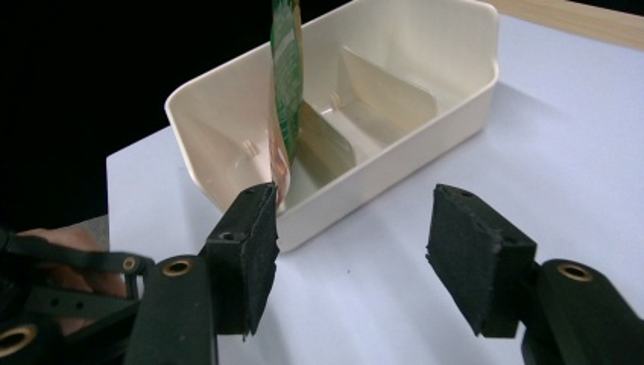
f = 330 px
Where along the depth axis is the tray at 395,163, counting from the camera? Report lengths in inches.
I'd say 9.2 in.
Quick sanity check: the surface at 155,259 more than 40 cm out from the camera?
No
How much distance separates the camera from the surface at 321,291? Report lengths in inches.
Around 8.7 in.
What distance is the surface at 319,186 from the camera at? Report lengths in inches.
Roughly 11.1 in from the viewpoint.
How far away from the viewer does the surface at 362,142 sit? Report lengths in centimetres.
About 30.2 cm from the camera.
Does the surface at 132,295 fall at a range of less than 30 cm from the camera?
Yes
